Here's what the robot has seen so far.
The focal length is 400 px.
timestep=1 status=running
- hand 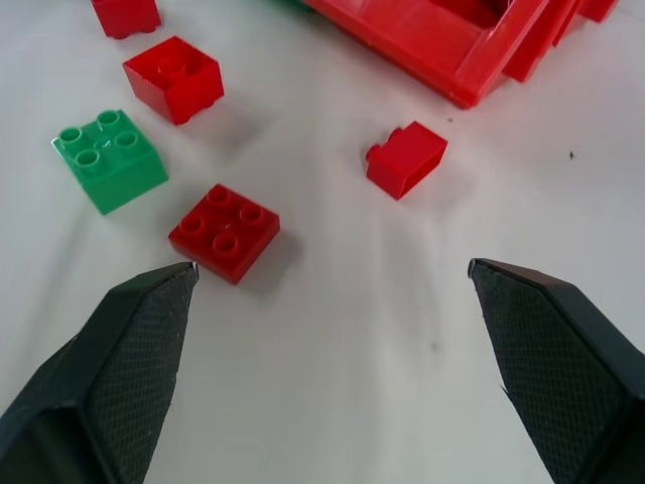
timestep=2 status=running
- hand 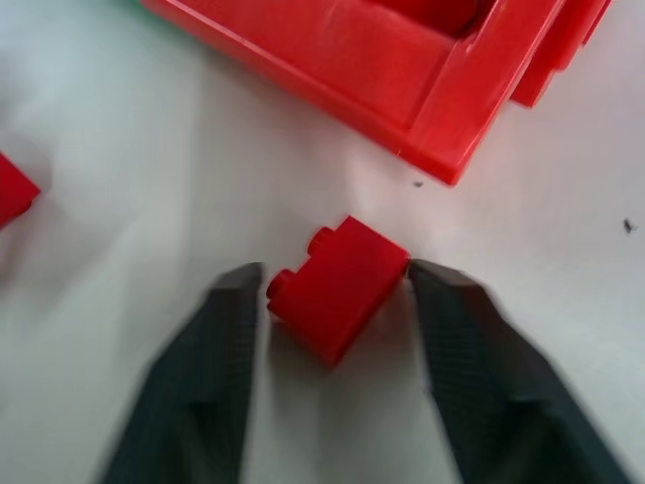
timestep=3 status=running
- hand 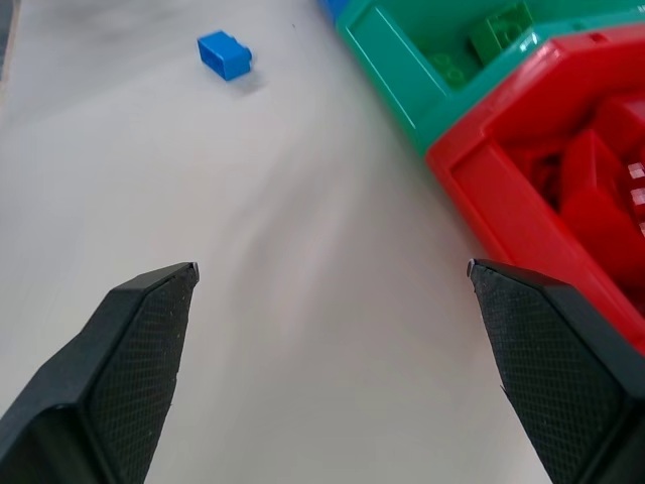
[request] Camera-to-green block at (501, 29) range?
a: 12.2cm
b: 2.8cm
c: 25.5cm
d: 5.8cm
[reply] c
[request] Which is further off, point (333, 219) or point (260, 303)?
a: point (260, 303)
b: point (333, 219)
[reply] b
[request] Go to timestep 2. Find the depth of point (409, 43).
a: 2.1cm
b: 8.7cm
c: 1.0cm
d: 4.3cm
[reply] b
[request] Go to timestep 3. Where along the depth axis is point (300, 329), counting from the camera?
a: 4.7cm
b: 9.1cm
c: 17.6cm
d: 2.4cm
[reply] c
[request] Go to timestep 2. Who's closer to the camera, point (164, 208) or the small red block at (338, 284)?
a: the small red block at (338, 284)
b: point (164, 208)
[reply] a
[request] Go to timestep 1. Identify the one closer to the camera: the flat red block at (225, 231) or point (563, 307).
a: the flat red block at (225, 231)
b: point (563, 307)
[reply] b
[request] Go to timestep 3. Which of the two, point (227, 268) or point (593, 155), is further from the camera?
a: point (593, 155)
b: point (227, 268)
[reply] b
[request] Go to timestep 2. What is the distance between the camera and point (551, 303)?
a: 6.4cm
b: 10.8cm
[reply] b
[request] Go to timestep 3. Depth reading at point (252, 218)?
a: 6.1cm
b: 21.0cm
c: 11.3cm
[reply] b
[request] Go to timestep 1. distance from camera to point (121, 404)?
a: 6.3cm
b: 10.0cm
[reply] a
